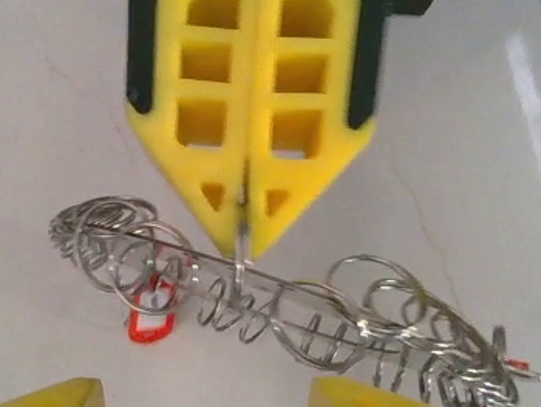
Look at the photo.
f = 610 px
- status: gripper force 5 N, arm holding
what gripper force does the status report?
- The status gives a gripper force of 5 N.
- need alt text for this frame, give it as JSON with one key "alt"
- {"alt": "Yellow gripper fingers over a tangled string of silver metal rings and coils on a pale surface"}
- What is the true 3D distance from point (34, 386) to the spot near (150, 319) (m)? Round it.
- 0.07 meters
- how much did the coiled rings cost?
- Can't tell from the photo.
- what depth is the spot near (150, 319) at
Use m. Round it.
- 0.30 meters
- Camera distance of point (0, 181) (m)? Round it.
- 0.33 meters
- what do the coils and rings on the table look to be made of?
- They look like shiny silver-coloured metal, probably steel wire.
